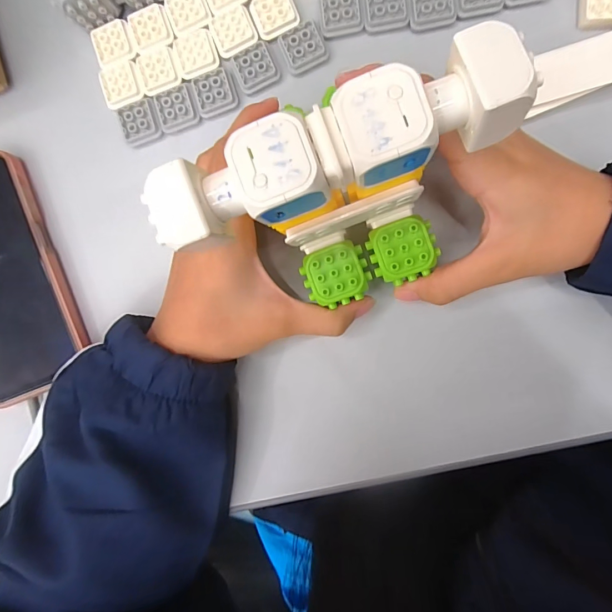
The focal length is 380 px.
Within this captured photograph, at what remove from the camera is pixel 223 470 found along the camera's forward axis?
0.789ft

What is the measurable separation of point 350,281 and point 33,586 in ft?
0.79

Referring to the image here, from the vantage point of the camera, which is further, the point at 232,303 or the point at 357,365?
the point at 357,365

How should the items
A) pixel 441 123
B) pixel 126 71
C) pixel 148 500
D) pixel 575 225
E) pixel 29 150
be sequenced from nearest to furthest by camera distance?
pixel 441 123
pixel 575 225
pixel 148 500
pixel 126 71
pixel 29 150

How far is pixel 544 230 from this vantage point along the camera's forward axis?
176 mm

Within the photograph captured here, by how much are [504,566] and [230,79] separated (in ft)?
1.09

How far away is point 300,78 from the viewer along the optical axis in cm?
24.3

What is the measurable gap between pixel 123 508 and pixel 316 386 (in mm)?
128

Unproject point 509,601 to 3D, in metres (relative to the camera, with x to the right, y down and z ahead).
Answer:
(0.107, 0.155, 0.204)

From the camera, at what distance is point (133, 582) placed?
9.21 inches

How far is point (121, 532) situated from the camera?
0.22 meters

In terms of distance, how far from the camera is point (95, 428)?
21.6 centimetres

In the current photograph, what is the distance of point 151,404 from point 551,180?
236 millimetres

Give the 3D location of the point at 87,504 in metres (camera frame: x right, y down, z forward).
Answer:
(-0.118, 0.107, 0.217)

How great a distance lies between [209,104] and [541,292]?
243mm

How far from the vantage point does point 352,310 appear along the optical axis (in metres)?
0.22

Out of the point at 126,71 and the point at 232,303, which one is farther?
the point at 126,71

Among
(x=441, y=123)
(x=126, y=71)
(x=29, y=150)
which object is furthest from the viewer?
(x=29, y=150)

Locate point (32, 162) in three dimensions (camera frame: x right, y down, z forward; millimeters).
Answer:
(-197, -104, 277)

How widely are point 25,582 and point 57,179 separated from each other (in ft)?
0.82

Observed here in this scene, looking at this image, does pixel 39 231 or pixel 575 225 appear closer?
pixel 575 225

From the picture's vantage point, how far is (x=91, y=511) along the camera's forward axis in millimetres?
217

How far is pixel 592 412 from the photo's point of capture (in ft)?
0.76
